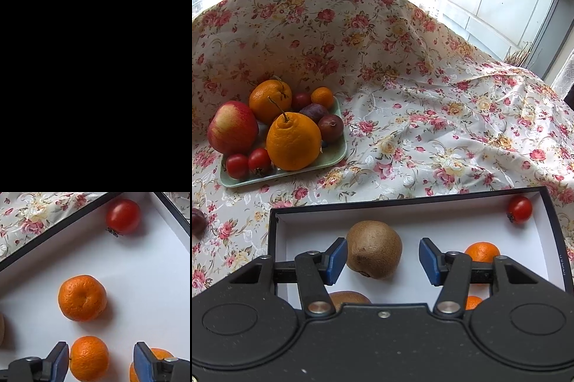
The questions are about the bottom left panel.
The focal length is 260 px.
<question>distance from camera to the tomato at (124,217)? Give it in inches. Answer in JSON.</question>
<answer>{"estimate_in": 9.6}</answer>
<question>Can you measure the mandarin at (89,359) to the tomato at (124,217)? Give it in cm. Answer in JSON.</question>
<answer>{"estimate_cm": 13.4}</answer>
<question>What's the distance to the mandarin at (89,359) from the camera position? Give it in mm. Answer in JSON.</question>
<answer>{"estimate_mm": 198}</answer>
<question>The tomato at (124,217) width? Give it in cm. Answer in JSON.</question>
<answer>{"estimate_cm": 3.3}</answer>
